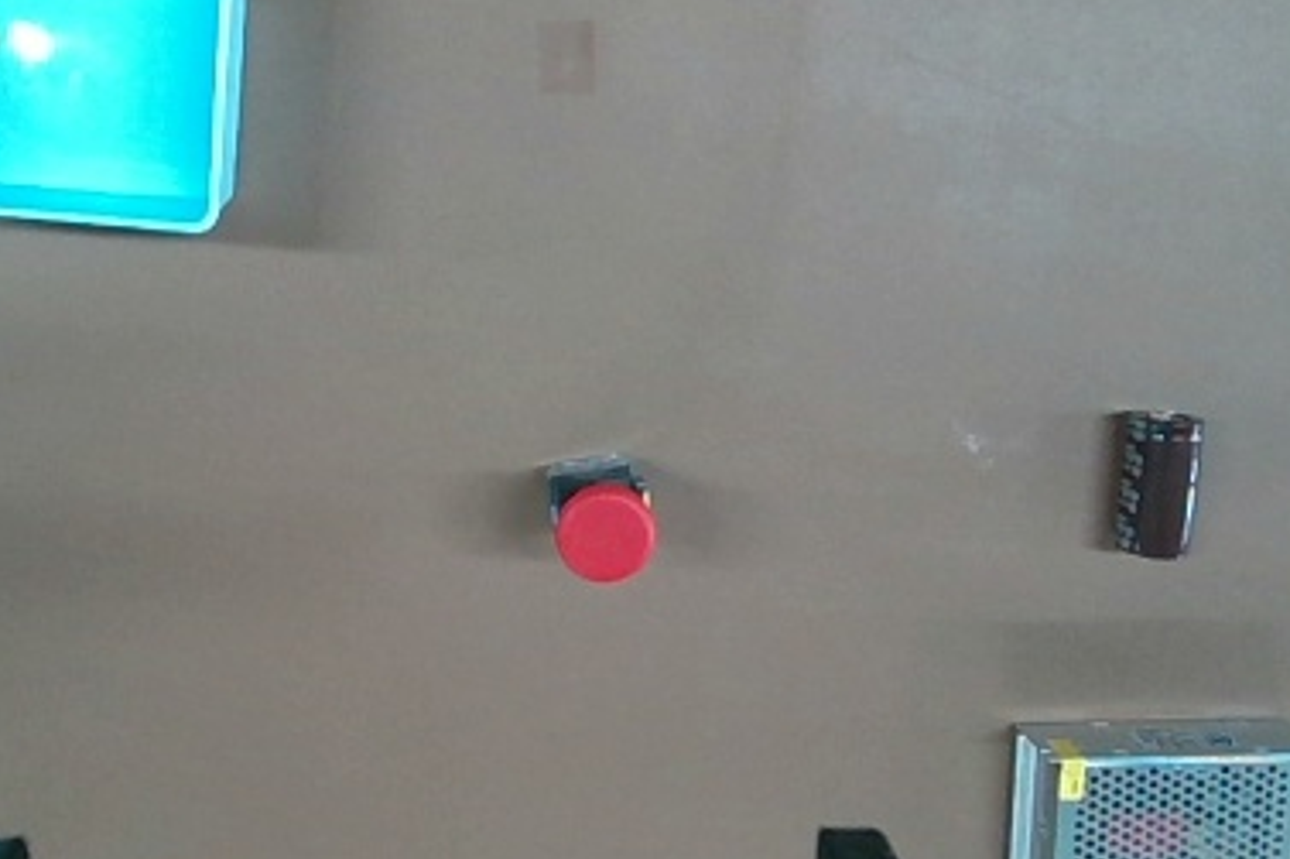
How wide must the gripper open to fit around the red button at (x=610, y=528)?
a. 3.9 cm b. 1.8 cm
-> a
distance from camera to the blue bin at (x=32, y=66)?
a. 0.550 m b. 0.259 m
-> a
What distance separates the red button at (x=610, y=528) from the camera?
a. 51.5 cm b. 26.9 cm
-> a
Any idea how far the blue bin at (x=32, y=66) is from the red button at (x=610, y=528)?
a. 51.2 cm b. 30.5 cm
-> b
